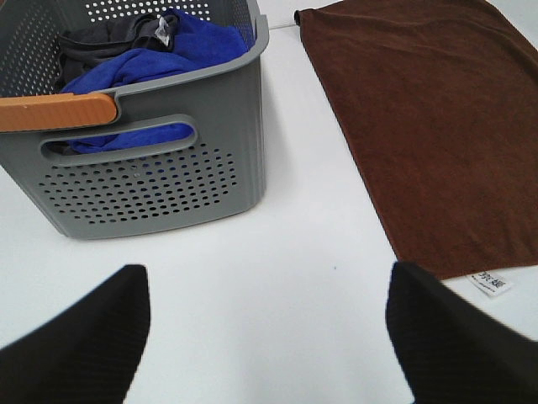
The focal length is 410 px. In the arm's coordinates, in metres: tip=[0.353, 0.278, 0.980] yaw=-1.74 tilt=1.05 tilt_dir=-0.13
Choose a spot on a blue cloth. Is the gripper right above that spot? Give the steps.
Blue cloth: at (151, 63)
Spot straight below the gripper: below the picture
Offset right in the picture ≈ -0.146 m
Offset up in the picture ≈ 0.371 m
Picture right, in the arm's axes = (cos(yaw), sin(yaw)) = (cos(-1.74), sin(-1.74)) = (-0.168, -0.986)
Picture up, in the arm's axes = (-sin(yaw), cos(yaw)) = (0.986, -0.168)
Move = offset right × picture right + offset up × picture up = -0.146 × (-0.168, -0.986) + 0.371 × (0.986, -0.168) = (0.390, 0.082) m
Target = tip + move = (0.353, 0.278) + (0.390, 0.082) = (0.743, 0.360) m
Distance to move = √(0.390² + 0.082²) = 0.399 m
Lined up (within 0.02 m)? 0.399 ≥ 0.02, so no
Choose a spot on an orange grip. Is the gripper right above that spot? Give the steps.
Orange grip: at (55, 111)
Spot straight below the gripper: below the picture
Offset right in the picture ≈ -0.151 m
Offset up in the picture ≈ 0.169 m
Picture right, in the arm's axes = (cos(yaw), sin(yaw)) = (cos(-1.74), sin(-1.74)) = (-0.168, -0.986)
Picture up, in the arm's axes = (-sin(yaw), cos(yaw)) = (0.986, -0.168)
Move = offset right × picture right + offset up × picture up = -0.151 × (-0.168, -0.986) + 0.169 × (0.986, -0.168) = (0.192, 0.120) m
Target = tip + move = (0.353, 0.278) + (0.192, 0.120) = (0.545, 0.398) m
Distance to move = √(0.192² + 0.120²) = 0.226 m
Lined up (within 0.02 m)? 0.226 ≥ 0.02, so no
